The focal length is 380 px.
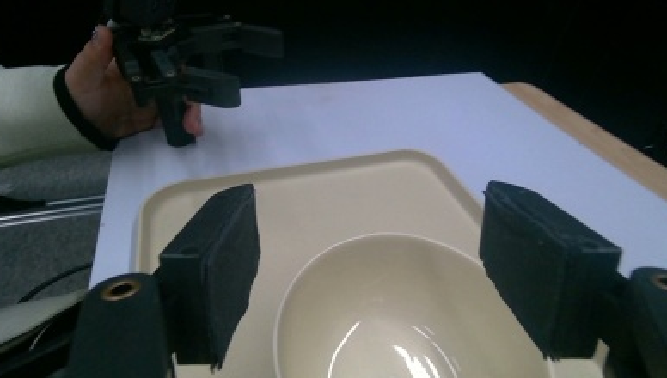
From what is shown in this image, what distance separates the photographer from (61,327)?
0.276 meters

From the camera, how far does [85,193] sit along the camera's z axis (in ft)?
4.046

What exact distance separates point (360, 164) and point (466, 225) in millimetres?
113

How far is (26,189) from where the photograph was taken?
1213mm

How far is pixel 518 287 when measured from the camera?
0.081m

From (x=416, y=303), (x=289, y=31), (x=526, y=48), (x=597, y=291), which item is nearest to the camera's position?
(x=597, y=291)

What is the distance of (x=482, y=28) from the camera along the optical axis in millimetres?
1165

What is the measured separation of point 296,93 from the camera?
476 millimetres

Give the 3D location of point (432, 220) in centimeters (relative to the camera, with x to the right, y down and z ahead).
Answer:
(8.3, 2.7, 31.2)

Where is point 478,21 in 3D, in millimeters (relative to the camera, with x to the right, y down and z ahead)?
(452, -522, 1147)

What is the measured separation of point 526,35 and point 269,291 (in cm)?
134.3

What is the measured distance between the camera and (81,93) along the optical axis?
320mm

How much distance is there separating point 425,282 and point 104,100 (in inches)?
12.27

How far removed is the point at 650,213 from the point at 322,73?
2.944ft

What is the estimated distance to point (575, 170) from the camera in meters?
0.388

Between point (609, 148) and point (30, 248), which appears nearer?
point (609, 148)

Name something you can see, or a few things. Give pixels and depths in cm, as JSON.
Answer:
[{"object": "bowl", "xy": [396, 322], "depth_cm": 23.7}]

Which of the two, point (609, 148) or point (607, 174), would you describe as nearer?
point (607, 174)
